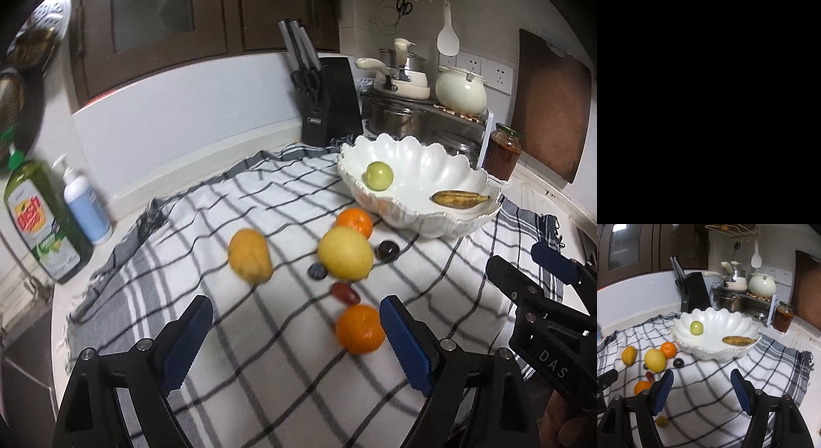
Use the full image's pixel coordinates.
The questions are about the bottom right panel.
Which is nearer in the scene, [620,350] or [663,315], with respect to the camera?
[620,350]

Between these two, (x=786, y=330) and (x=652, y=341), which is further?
(x=786, y=330)

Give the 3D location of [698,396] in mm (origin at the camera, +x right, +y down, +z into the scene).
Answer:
(-21, 124, 192)

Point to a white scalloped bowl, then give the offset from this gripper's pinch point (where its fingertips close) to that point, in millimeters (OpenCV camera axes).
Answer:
(717, 356), offset (27, -1, 100)

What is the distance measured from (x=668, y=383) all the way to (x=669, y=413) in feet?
0.407

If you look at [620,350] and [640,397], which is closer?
[640,397]

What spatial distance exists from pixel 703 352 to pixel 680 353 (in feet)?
0.355

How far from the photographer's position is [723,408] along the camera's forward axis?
0.169 metres

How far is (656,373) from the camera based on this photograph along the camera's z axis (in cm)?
23.2

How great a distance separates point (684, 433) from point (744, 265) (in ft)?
2.859

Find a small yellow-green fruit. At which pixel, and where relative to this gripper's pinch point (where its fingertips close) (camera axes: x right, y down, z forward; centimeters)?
[662,422], offset (-7.0, 10.1, -0.3)

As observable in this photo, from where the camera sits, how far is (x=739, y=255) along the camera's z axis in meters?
0.533

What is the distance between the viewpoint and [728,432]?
0.130 meters

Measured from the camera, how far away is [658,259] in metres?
0.448

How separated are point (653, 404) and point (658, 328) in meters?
0.420

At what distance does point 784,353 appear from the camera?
31.3 cm

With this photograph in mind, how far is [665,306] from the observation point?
21.76 inches

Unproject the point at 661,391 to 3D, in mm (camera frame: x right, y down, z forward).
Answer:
(-38, 45, 72)

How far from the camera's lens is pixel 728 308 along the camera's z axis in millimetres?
611
